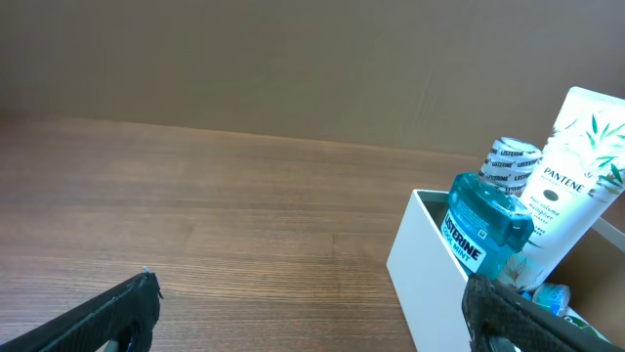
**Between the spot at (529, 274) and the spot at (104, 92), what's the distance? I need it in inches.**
26.5 in.

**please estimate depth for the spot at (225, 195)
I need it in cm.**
42.6 cm.

